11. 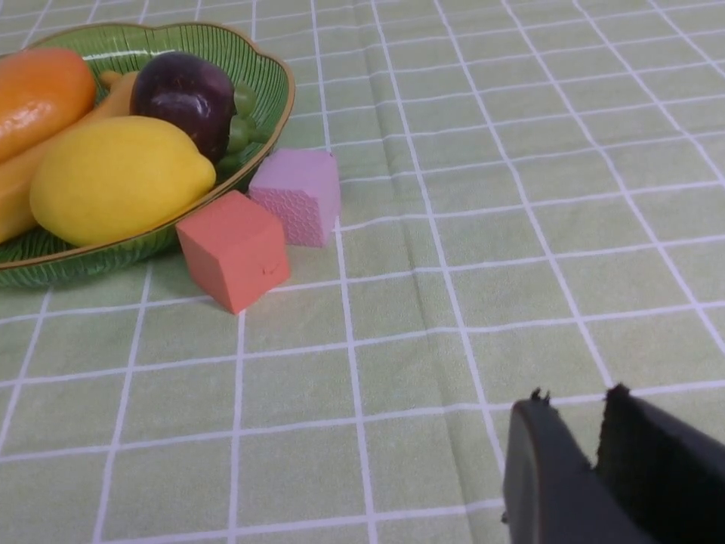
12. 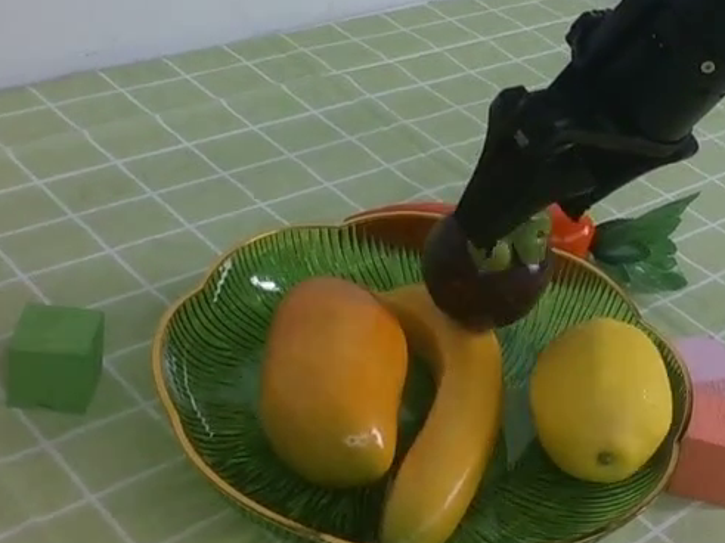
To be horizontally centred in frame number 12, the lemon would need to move left.
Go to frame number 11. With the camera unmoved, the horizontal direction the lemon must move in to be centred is right.
